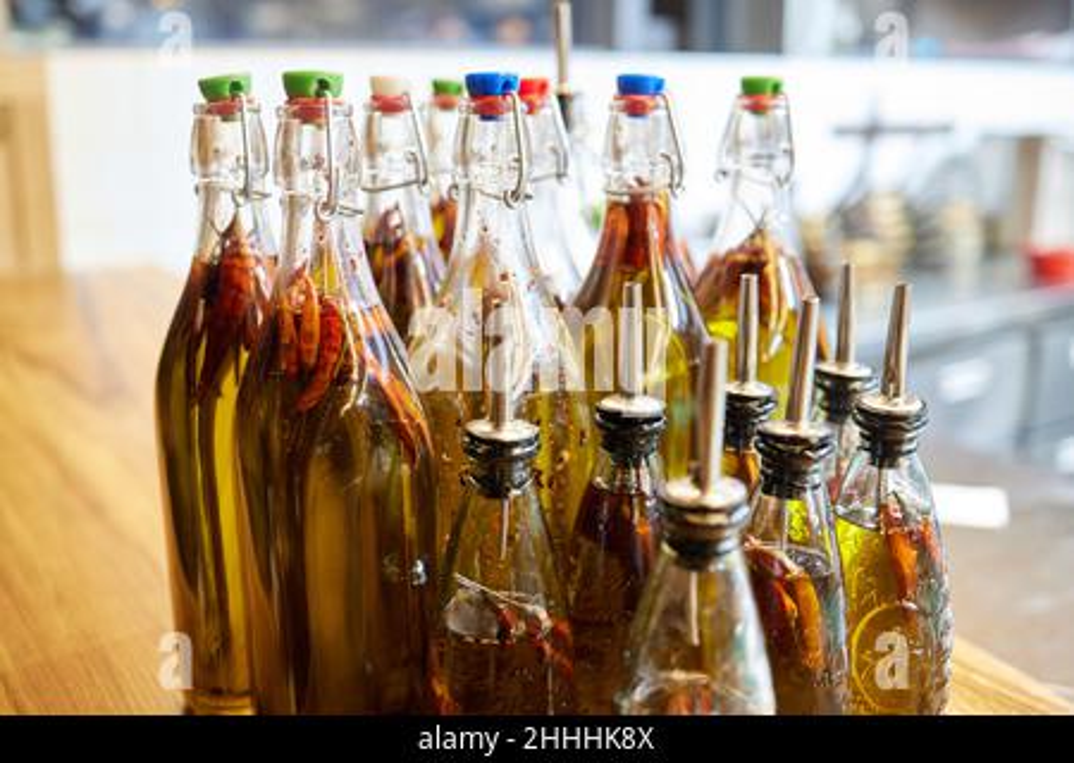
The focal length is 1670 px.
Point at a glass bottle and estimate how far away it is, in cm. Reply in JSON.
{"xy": [213, 389], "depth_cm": 84.8}
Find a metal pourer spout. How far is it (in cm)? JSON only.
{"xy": [714, 492], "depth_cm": 64.5}
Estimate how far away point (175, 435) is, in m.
0.865
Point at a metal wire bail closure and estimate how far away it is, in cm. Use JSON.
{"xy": [330, 163], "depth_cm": 74.7}
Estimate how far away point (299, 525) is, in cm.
78.0
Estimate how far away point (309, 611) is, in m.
0.788
